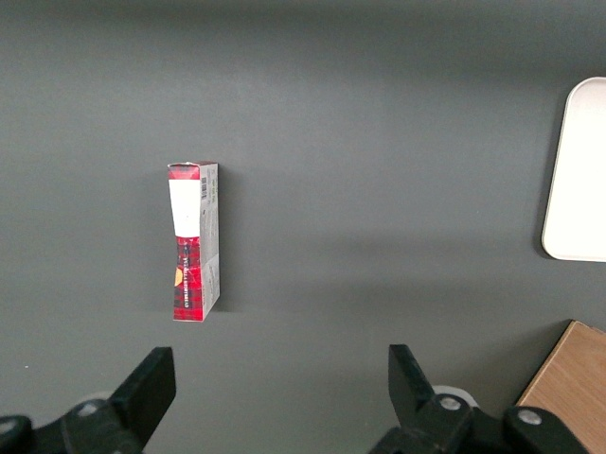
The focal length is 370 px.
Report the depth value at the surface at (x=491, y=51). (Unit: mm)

About 497 mm

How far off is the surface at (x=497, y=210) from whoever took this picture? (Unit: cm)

About 54.4 cm

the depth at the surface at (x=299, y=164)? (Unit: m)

About 0.529 m

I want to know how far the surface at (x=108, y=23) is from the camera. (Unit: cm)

About 48.8 cm

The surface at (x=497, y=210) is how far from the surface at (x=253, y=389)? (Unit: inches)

About 18.7 in

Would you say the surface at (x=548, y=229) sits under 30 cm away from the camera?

No

